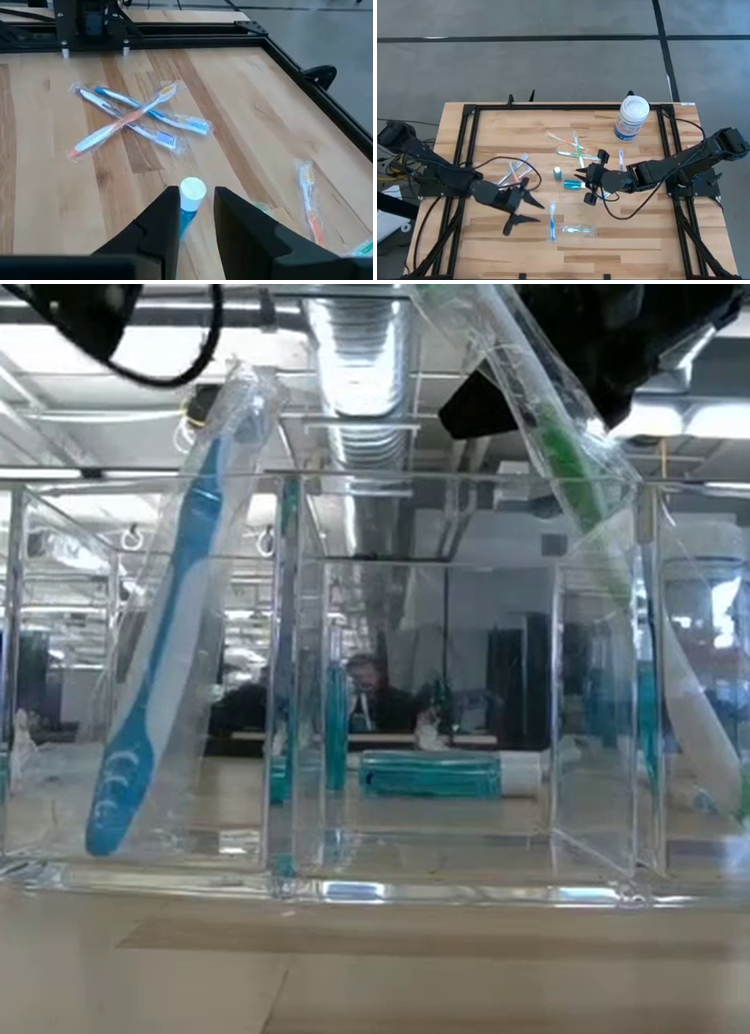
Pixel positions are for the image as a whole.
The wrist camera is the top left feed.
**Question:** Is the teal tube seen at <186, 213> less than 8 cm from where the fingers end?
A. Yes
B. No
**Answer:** B

